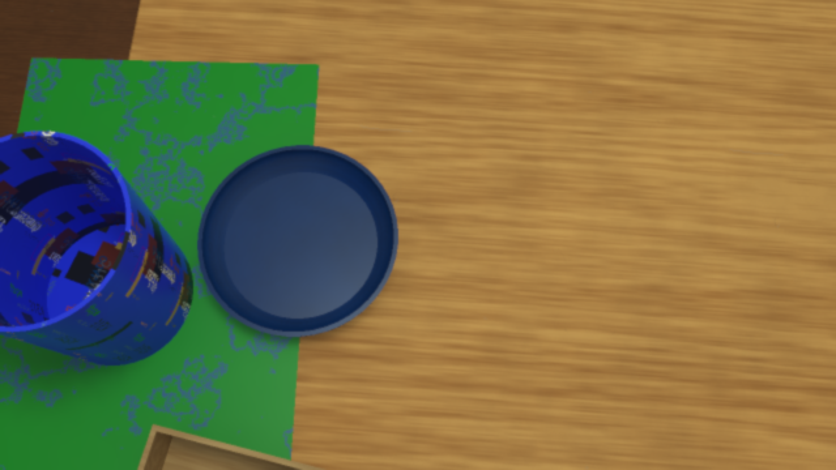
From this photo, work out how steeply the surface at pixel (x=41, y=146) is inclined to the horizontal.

~88 deg

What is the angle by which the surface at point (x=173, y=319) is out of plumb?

~2 deg

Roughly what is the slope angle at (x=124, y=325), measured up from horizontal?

~88 deg

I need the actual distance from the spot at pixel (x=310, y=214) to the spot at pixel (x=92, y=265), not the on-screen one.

~17.9 centimeters

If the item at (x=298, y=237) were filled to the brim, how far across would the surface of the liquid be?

~15.3 centimeters

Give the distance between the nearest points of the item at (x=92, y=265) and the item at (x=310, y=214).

~1.1 centimeters

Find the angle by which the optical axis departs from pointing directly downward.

~18 deg

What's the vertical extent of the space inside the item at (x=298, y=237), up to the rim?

~1.6 centimeters

